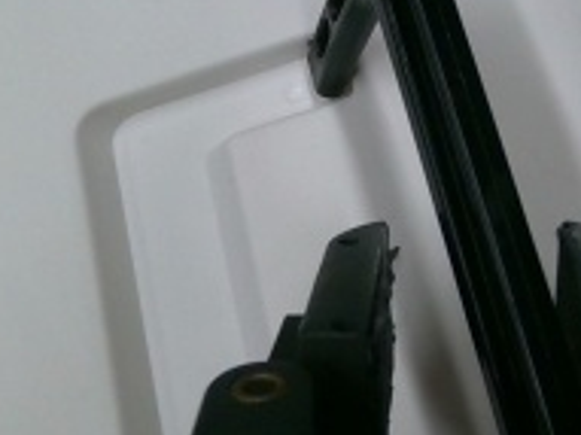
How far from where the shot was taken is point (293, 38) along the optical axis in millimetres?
194

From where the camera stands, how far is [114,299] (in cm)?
19.1

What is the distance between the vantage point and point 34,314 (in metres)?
0.195

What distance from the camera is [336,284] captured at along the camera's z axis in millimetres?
86

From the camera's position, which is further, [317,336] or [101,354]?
[101,354]

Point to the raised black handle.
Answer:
(445, 138)

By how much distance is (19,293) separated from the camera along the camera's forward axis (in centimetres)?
19.8

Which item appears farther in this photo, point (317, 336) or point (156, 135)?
point (156, 135)

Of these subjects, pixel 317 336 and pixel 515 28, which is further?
pixel 515 28

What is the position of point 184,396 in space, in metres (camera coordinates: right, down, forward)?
(-0.027, 0.047, 0.182)

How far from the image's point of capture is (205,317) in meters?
0.186

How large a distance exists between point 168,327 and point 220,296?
17 millimetres

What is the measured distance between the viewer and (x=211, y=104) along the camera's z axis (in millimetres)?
202

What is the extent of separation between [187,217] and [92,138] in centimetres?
3.8

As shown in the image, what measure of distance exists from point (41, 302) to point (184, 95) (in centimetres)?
7.0

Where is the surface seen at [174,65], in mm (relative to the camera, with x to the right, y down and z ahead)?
(-32, -44, 204)

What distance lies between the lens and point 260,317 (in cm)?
18.0

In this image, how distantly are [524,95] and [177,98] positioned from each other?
0.101m
